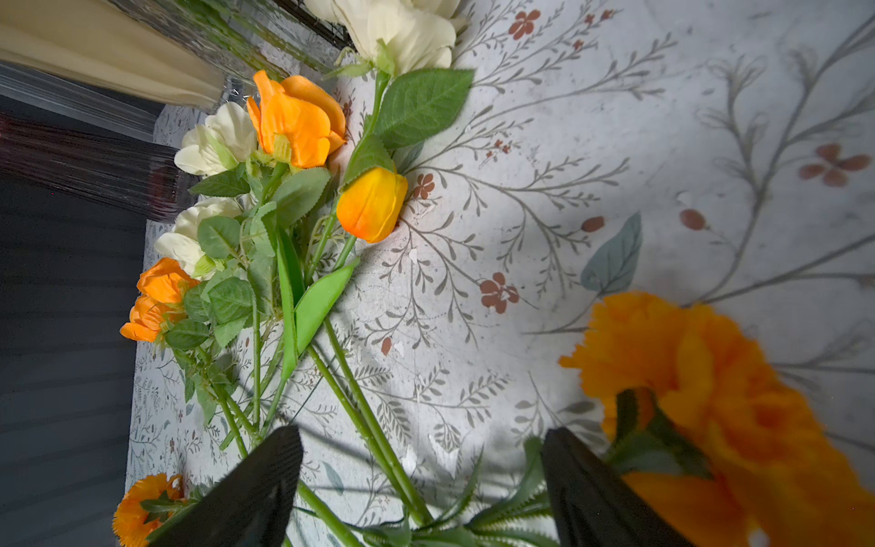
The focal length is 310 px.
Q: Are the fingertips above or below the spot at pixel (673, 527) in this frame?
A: above
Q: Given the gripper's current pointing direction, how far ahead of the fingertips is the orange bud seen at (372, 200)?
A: 10.5 centimeters
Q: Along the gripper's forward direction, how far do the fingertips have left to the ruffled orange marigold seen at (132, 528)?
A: 10.8 centimeters
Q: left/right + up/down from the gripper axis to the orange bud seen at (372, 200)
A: 3.0 centimeters to the left, 4.3 centimeters up
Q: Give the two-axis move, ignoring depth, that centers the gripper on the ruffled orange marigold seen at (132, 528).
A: 30.7 centimeters to the left, 28.4 centimeters down
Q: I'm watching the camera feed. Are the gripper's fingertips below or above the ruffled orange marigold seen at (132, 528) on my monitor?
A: above
